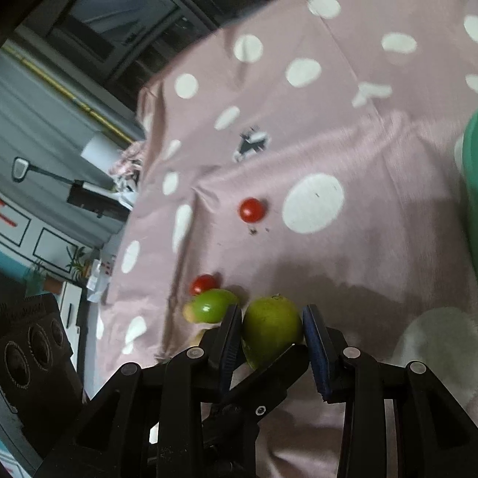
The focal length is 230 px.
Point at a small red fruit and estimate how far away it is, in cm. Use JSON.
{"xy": [251, 211], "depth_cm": 23.5}
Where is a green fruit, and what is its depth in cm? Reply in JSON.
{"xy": [271, 324], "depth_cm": 10.1}
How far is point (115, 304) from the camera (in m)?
0.340
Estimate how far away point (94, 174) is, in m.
1.077
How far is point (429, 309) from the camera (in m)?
0.111
